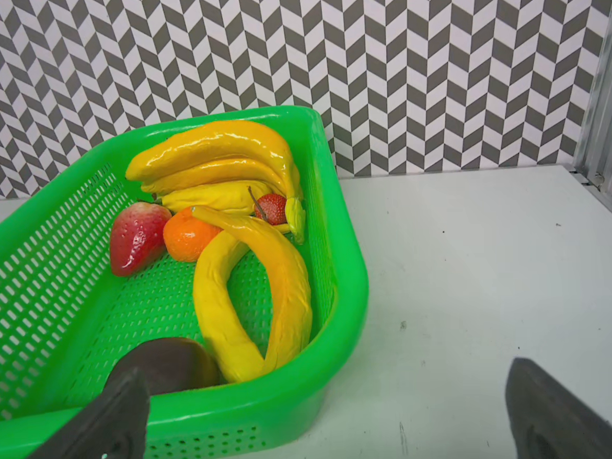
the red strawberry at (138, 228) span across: 5.1 centimeters.
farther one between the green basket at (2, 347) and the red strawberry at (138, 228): The red strawberry.
